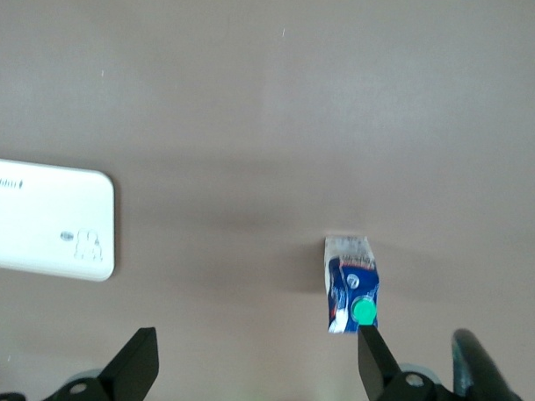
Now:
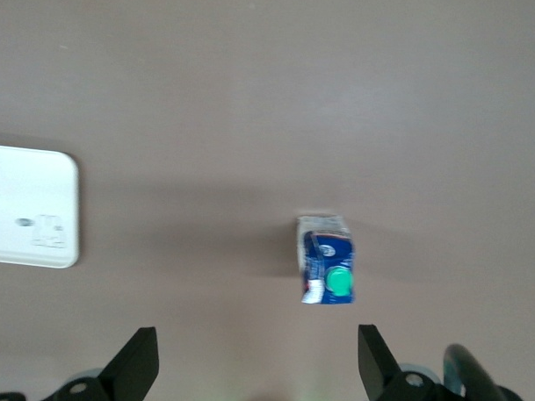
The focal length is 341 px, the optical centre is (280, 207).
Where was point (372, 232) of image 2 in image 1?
[398, 254]
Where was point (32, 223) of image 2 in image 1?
[72, 237]
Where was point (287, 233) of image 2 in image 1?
[315, 253]
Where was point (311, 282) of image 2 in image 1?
[337, 311]
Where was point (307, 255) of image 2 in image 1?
[334, 284]
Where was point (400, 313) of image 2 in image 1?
[423, 332]
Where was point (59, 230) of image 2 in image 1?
[96, 244]
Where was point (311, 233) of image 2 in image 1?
[338, 261]
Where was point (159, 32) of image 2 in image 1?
[191, 58]
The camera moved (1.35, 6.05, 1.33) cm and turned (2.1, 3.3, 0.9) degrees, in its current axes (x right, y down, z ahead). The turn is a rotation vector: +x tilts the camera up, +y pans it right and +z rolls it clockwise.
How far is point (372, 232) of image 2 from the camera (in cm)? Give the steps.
In image 1: (398, 254)
Lens distortion: small
Without the rotation = (398, 254) rotated by (-2.1, -3.3, -0.9) degrees = (378, 264)
Disparity in y = 264 - 232 = 32 px
Pixels from centre = 264 - 207 = 57 px
Depth = (focal length * move down - pixels from centre * move ahead) / disparity = (341 * 6.05 - 57 * 1.33) / 32 = (2063.05 - 75.81) / 32 = 1987.24 / 32 = 62.1 cm
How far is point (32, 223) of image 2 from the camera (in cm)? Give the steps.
In image 1: (72, 237)
Lens distortion: small
Without the rotation = (72, 237) rotated by (-2.1, -3.3, -0.9) degrees = (44, 255)
Disparity in y = 255 - 223 = 32 px
Pixels from centre = 255 - 207 = 48 px
Depth = (focal length * move down - pixels from centre * move ahead) / disparity = (341 * 6.05 - 48 * 1.33) / 32 = (2063.05 - 63.84) / 32 = 1999.21 / 32 = 62.5 cm
